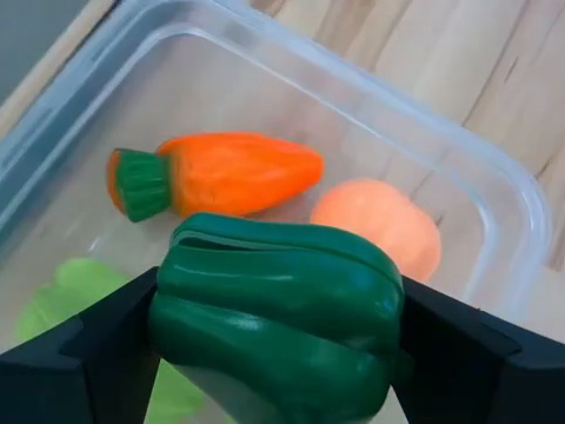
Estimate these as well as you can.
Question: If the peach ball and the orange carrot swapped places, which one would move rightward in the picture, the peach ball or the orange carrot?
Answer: the orange carrot

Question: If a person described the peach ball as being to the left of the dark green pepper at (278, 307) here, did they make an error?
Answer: yes

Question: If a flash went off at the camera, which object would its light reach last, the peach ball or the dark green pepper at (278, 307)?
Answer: the peach ball

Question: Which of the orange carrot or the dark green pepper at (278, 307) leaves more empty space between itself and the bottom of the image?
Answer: the orange carrot

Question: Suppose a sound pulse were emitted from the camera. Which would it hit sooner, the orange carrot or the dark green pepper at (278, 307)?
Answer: the dark green pepper

